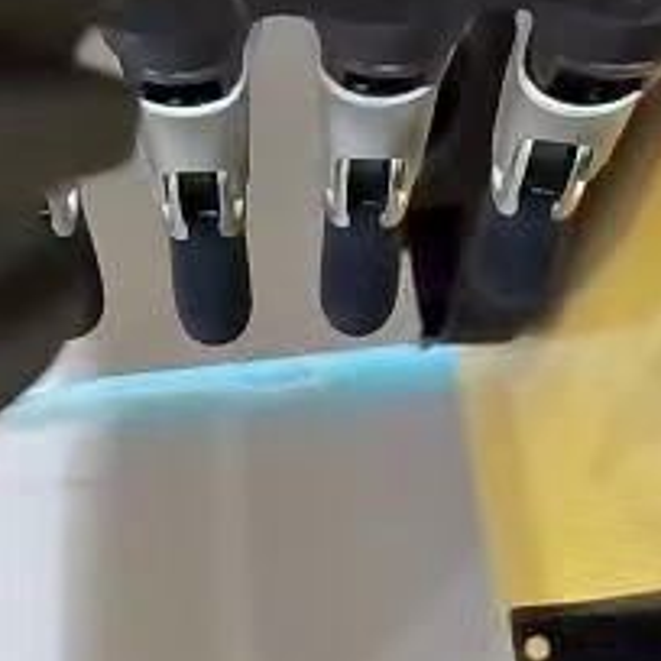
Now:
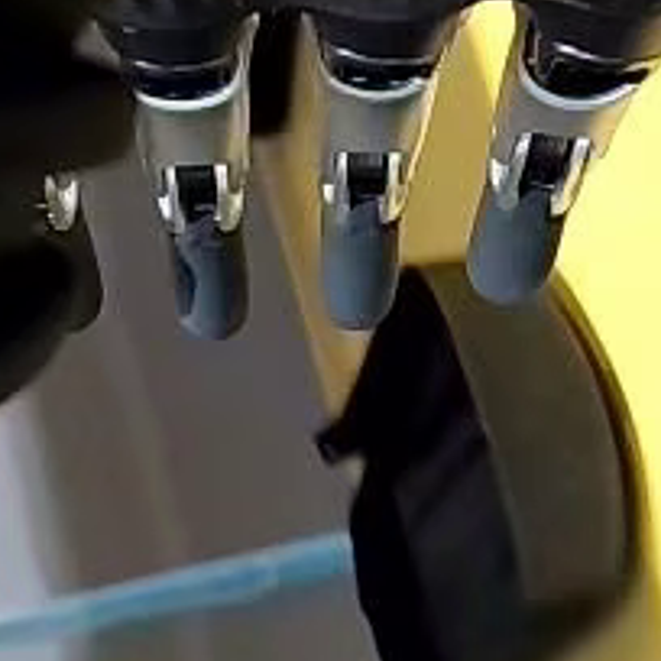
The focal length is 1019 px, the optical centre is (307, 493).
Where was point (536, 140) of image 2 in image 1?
on the gripper
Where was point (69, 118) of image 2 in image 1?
on the gripper
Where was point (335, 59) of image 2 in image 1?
on the gripper
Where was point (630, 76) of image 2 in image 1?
on the gripper
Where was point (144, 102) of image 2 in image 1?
on the gripper
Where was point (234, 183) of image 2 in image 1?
on the gripper
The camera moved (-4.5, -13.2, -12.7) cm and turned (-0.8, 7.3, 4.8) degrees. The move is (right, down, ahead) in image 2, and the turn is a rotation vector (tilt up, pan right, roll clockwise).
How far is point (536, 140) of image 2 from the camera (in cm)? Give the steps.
Match in image 1: it moves with the camera, so can't triangulate
Depth ≈ 14.6 cm
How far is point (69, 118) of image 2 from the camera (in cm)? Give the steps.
Match in image 1: it moves with the camera, so can't triangulate
Depth ≈ 5.9 cm
